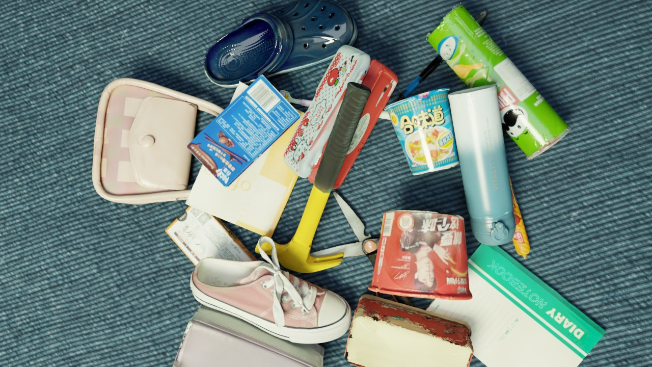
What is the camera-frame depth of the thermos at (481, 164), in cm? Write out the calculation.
Opposite edges: (470, 87), (496, 245)
Actual size across the view ≈ 22.3 cm
Size in the image = √((496 − 470)² + (245 − 87)²) = 160 px
Focal length ≈ 470 px
Depth = focal length × actual size / size in the image = 470 × 22.3 / 160 = 65.5 cm
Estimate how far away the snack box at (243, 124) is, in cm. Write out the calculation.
Opposite edges: (205, 167), (281, 95)
Actual size across the view ≈ 15.8 cm
Size in the image = √((281 − 205)² + (167 − 95)²) = 105 px
Depth = focal length × actual size / size in the image = 470 × 15.8 / 105 = 70.7 cm
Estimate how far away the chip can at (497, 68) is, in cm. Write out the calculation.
Opposite edges: (443, 18), (551, 146)
Actual size across the view ≈ 24.1 cm
Size in the image = √((551 − 443)² + (146 − 18)²) = 167 px
Depth = focal length × actual size / size in the image = 470 × 24.1 / 167 = 67.8 cm
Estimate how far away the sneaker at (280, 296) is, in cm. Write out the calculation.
Opposite edges: (198, 261), (349, 327)
Actual size across the view ≈ 23.2 cm
Size in the image = √((349 − 198)² + (327 − 261)²) = 165 px
Depth = focal length × actual size / size in the image = 470 × 23.2 / 165 = 66.1 cm
